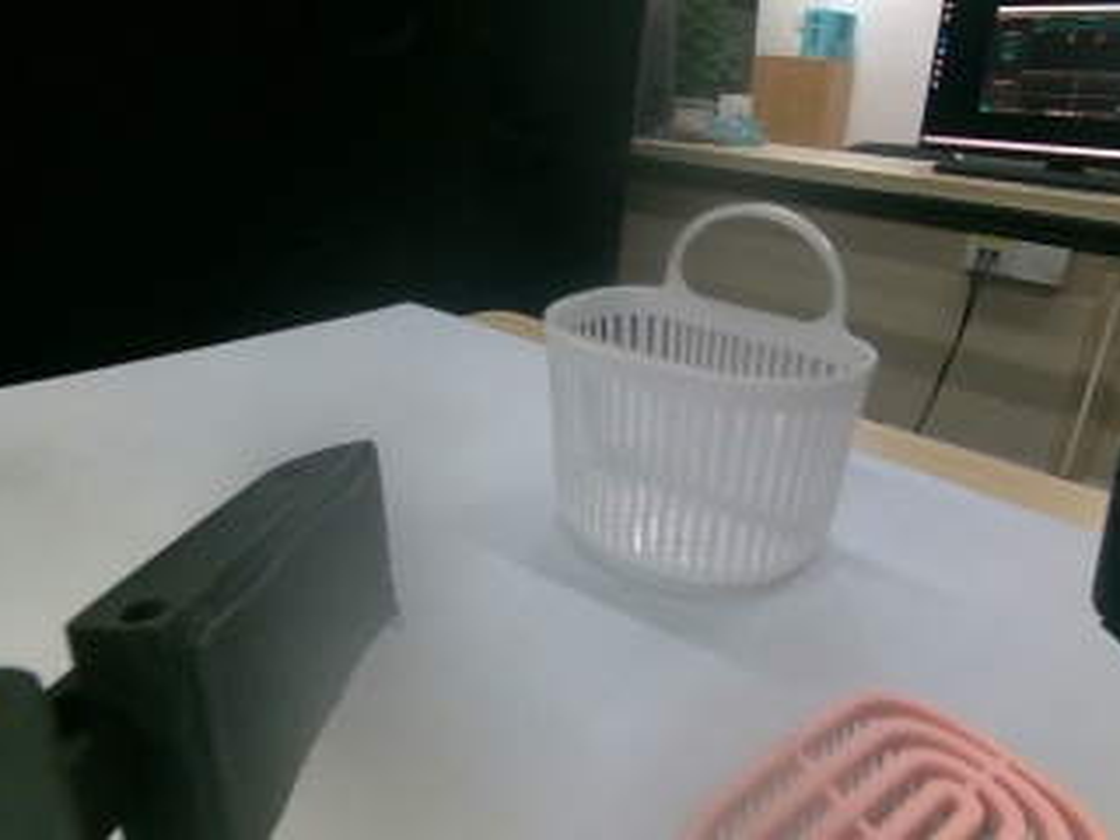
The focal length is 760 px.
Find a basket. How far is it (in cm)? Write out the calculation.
Position in the image: (705, 435)
Opposite edges: (549, 409), (867, 388)
Span in the image = √((867 − 549)² + (409 − 388)²) = 319 px
True span ≈ 12.7 cm
Depth = focal length × true span ÷ span in the image = 760 × 12.7 ÷ 319 = 30.3 cm
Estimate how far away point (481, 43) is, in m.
1.430
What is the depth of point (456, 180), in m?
1.580
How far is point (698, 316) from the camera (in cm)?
35.7
